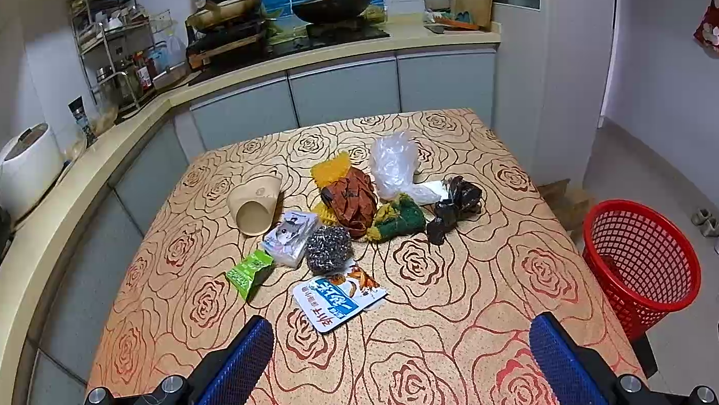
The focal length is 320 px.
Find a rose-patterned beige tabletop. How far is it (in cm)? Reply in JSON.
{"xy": [413, 387], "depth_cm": 24.8}
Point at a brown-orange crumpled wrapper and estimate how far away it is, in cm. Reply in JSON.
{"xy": [352, 199], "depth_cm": 35.9}
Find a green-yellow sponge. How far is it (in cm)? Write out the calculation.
Pixel: (397, 218)
Edges: (373, 223), (423, 210)
Apparent size = √((423 − 373)² + (223 − 210)²) = 52 px
Actual size ≈ 6.1 cm
Distance = focal length × actual size ÷ apparent size = 320 × 6.1 ÷ 52 = 37.5 cm
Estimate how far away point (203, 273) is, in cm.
35.6
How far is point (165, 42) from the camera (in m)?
0.939
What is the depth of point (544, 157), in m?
1.027
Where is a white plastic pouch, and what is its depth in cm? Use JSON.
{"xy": [292, 237], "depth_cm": 35.6}
